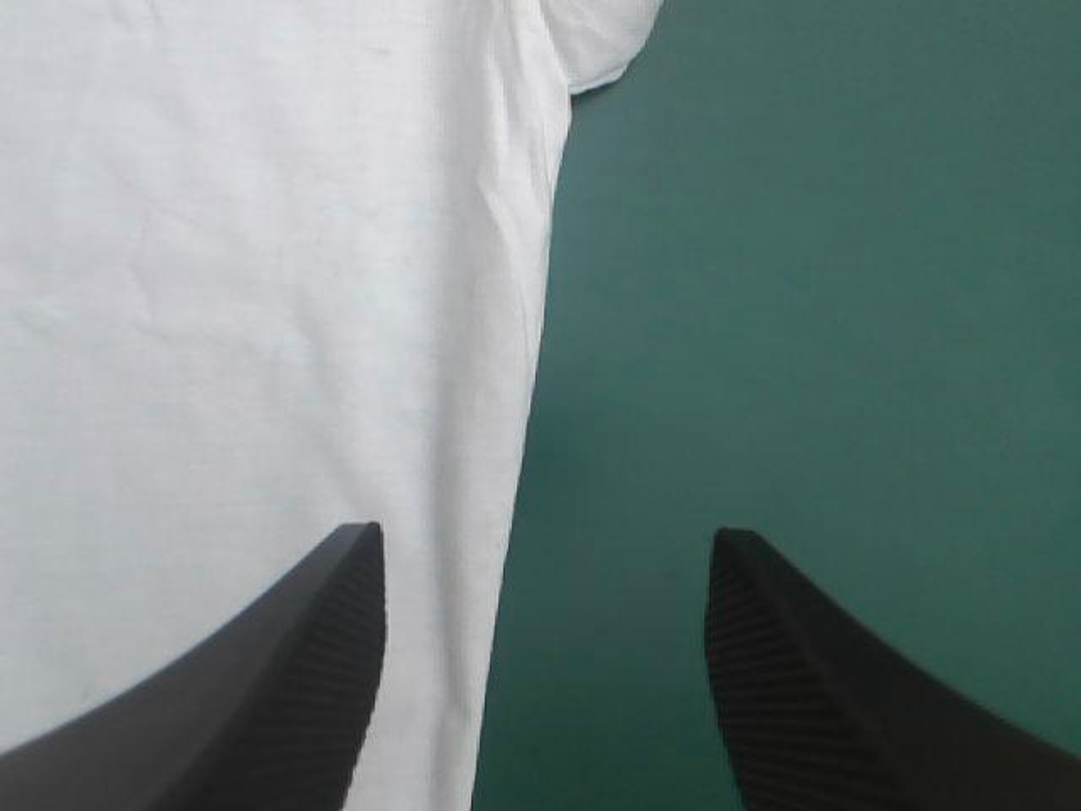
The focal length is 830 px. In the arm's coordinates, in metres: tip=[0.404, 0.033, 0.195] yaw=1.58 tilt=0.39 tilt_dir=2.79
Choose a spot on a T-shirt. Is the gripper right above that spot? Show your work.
T-shirt: at (276, 206)
Going straight down, the gripper lands at: (486, 484)
Offset right in the image ~ -0.055 m
Offset up in the image ~ 0.073 m
Image right, in the arm's axes = (cos(yaw), sin(yaw)) = (cos(1.58), sin(1.58)) = (-0.009, 1.000)
Image up, in the arm's axes = (-sin(yaw), cos(yaw)) = (-1.000, -0.009)
Move = offset right * image right + offset up * image up = -0.055 * (-0.009, 1.000) + 0.073 * (-1.000, -0.009) = (-0.073, -0.056) m
Target = tip + move = (0.404, 0.033) + (-0.073, -0.056) = (0.331, -0.023) m
Length of the move = sqrt((-0.073)**2 + (-0.056)**2) = 0.092 m
Lined up (within 0.02 m)? 0.092 >= 0.02, so no
